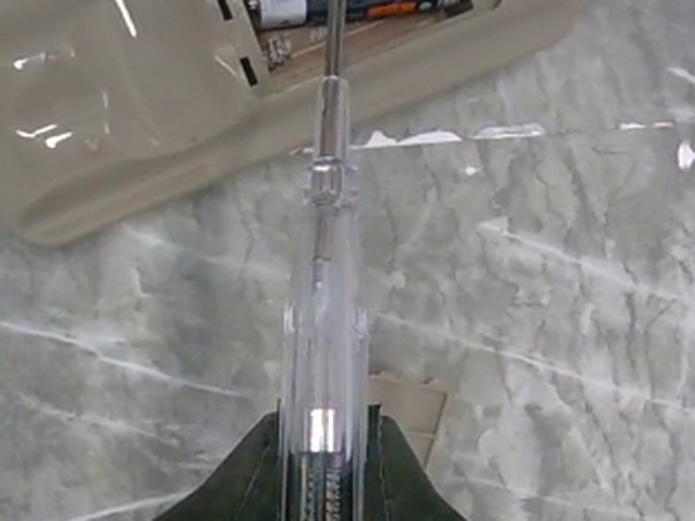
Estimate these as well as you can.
> What depth would a depth sensor at the camera report for the remote at column 255, row 45, in meters? Leave out the unit.
0.192
> What depth would a depth sensor at the camera report for pixel column 595, row 450, in meters? Leave out the unit.
0.241
> What depth would a depth sensor at the camera report for pixel column 468, row 276, in meters? Leave out the unit.
0.220
> What depth would a depth sensor at the camera report for pixel column 676, row 126, in meters? Leave out the unit.
0.229
> What depth would a depth sensor at the camera report for pixel column 88, row 408, in meters? Leave out the unit.
0.199
